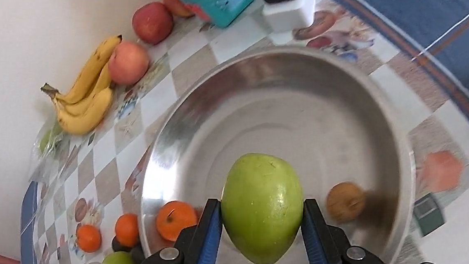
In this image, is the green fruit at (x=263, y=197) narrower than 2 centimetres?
No.

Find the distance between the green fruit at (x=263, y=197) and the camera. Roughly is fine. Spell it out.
Ten centimetres.

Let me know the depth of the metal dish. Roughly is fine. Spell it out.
Twenty-two centimetres.

